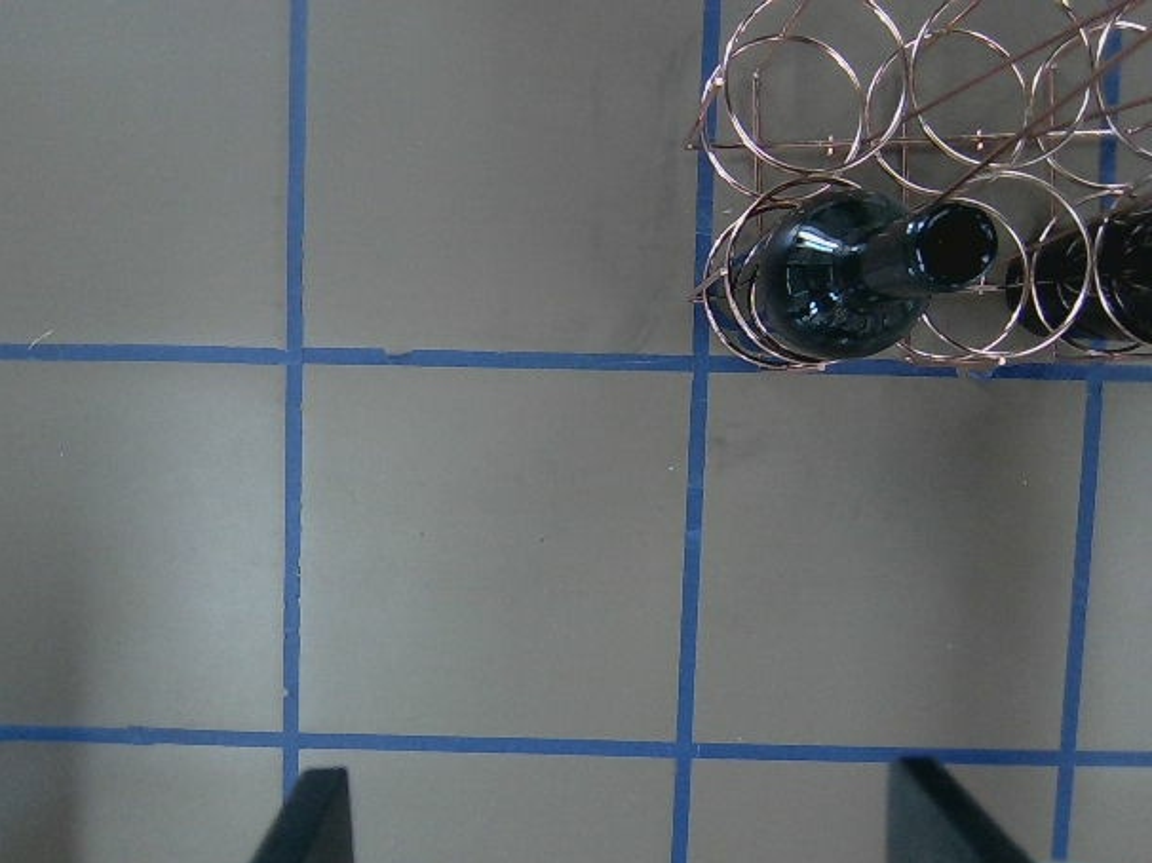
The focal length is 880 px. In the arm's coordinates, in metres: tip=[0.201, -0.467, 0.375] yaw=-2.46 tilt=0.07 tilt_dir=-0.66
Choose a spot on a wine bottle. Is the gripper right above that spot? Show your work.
Wine bottle: pixel (1124, 229)
Going straight down, the gripper lands at: (581, 538)
Offset right in the picture ≈ 0.250 m
Offset up in the picture ≈ 0.153 m
Picture right, in the arm's axes = (cos(yaw), sin(yaw)) = (cos(-2.46), sin(-2.46)) = (-0.777, -0.630)
Picture up, in the arm's axes = (-sin(yaw), cos(yaw)) = (0.630, -0.777)
Move = offset right * picture right + offset up * picture up = 0.250 * (-0.777, -0.630) + 0.153 * (0.630, -0.777) = (-0.098, -0.276) m
Target = tip + move = (0.201, -0.467) + (-0.098, -0.276) = (0.103, -0.743) m
Distance to move = sqrt((-0.098)^2 + (-0.276)^2) = 0.293 m
Lined up (within 0.02 m)? 0.293 >= 0.02, so no
